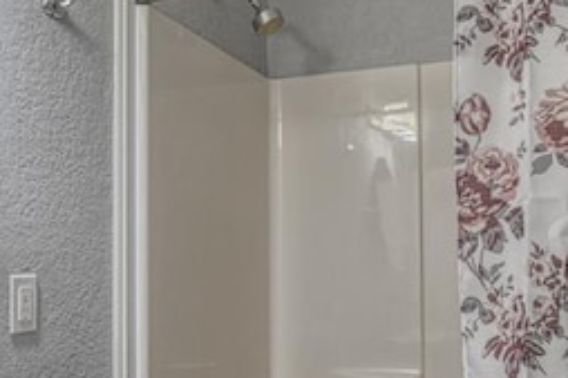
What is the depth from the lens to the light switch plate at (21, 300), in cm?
134.4
